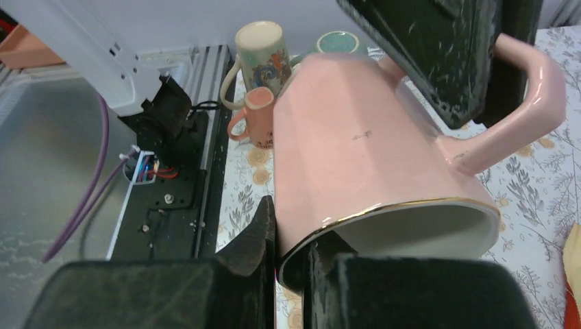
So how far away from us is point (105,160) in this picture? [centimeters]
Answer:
53.1 cm
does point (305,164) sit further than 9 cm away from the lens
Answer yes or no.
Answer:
yes
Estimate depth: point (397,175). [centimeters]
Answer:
10.1 cm
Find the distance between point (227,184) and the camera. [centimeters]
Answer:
47.4 cm
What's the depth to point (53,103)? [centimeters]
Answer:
63.8 cm
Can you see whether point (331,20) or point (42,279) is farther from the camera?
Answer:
point (331,20)
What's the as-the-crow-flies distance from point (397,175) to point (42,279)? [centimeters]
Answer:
53.0 cm
